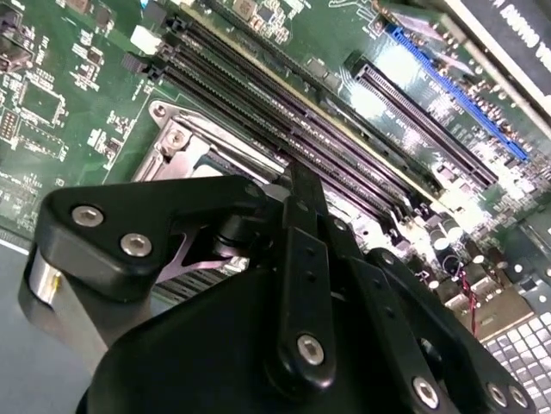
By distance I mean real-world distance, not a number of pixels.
- Distance between the point at (114, 114) and the point at (14, 40) please
Reply in plain English.
- ~0.046 metres
- Could you tell me how far apart the point at (257, 55) and the point at (36, 335) really are? Reply in plain English.
- They're about 0.177 metres apart.
- Please report the distance between the lens and the point at (499, 268). Reply in plain English.
- Its depth is about 0.202 metres.
- is the point at (14, 40) further away than 0.07 metres from cam
Write 1 for yes and 0 for no.
- 1
